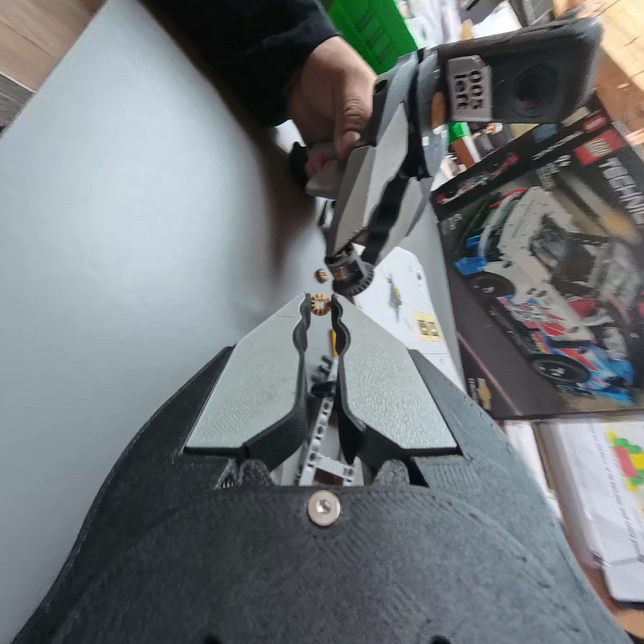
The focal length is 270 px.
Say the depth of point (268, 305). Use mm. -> Somewhere near 188 mm.
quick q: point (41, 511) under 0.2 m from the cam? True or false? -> True
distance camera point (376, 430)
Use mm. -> Depth: 68 mm.
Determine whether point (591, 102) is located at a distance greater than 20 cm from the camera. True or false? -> True
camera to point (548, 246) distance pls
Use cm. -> Around 38.6 cm.
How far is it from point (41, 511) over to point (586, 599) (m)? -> Around 0.148 m.
